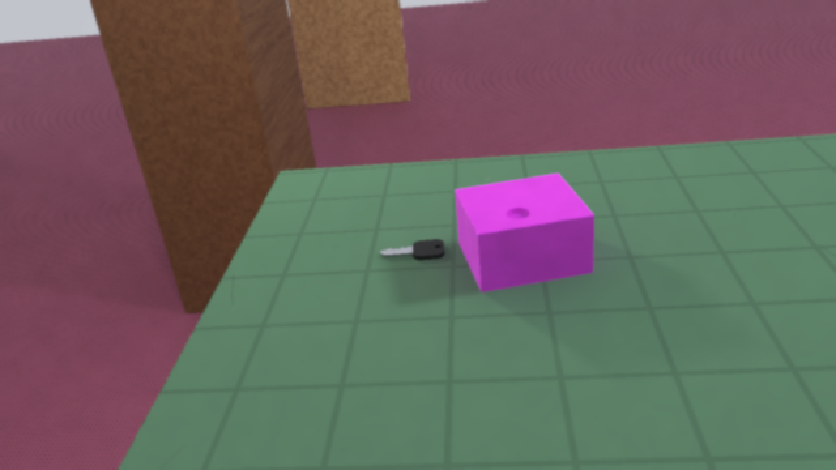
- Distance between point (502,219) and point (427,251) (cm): 6.7 centimeters
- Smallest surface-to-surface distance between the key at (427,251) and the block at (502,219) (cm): 1.0 centimeters
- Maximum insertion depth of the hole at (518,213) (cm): 0.4 centimeters
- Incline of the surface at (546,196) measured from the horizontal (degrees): 0 degrees
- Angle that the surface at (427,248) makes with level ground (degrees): 1 degree
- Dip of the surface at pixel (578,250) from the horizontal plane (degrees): 90 degrees
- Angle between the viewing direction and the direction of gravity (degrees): 61 degrees
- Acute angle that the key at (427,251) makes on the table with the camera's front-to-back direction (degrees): 87 degrees
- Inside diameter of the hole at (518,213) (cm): 1.4 centimeters
